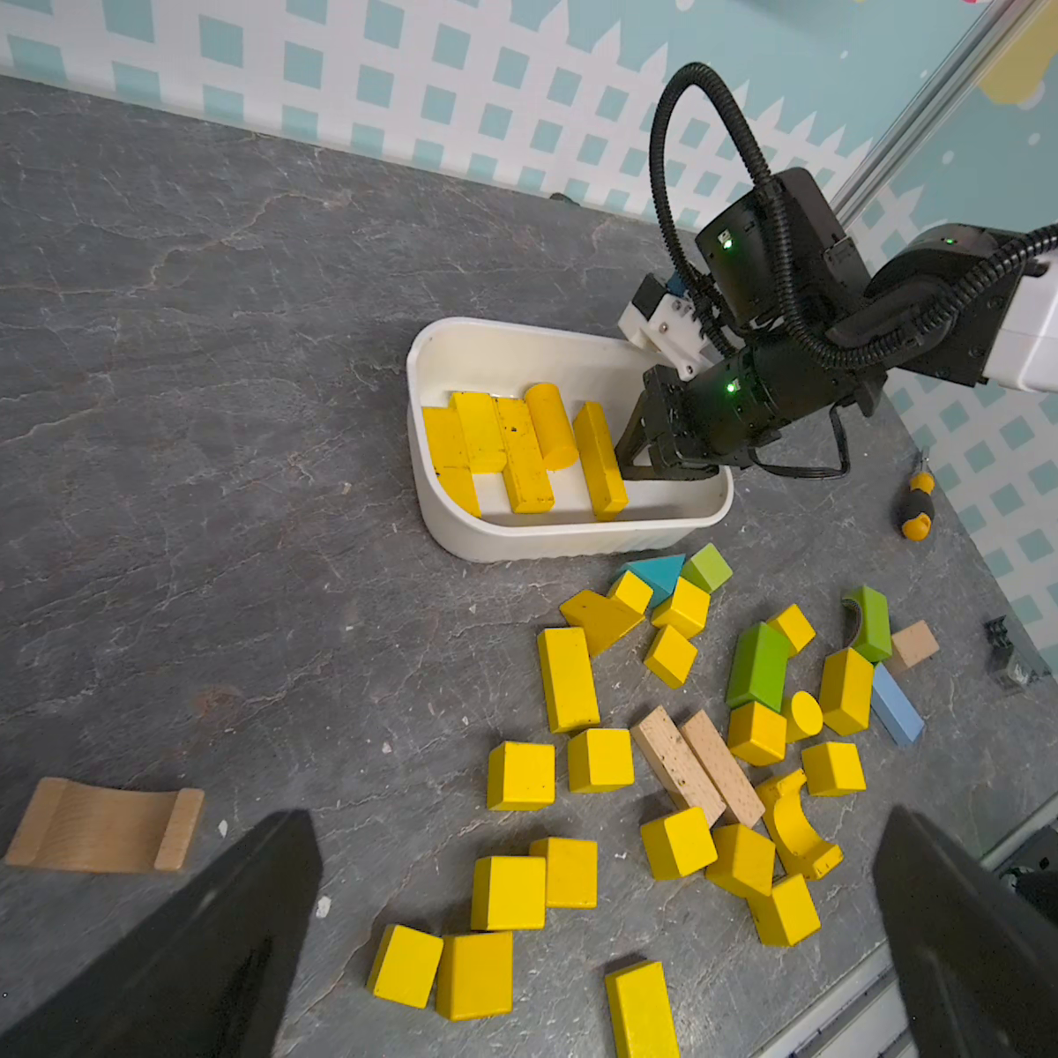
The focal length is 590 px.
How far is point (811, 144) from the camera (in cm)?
77.8
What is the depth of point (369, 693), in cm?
33.7
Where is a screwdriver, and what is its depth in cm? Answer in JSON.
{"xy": [915, 512], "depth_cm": 65.7}
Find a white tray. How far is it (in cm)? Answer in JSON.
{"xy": [469, 354], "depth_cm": 42.4}
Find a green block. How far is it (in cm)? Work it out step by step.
Position in the image: (763, 644)
Edges: (753, 701), (767, 625)
Apparent span = √((767 − 753)² + (701 − 625)²) = 77 px
True span ≈ 5.8 cm
Distance = focal length × true span ÷ apparent span = 590 × 5.8 ÷ 77 = 44.4 cm
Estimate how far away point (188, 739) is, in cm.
29.0
